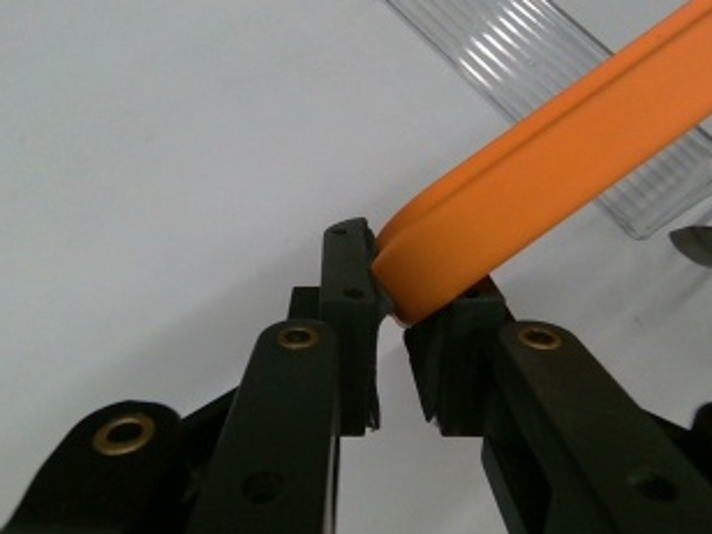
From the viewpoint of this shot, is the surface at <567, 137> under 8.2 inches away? Yes.
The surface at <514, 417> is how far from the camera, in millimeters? 70 millimeters.
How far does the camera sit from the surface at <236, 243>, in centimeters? 25.2 centimeters.
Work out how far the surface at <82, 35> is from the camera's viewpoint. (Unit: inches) 11.6 inches.
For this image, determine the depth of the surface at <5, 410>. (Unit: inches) 8.2 inches.
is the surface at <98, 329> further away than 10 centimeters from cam Yes.
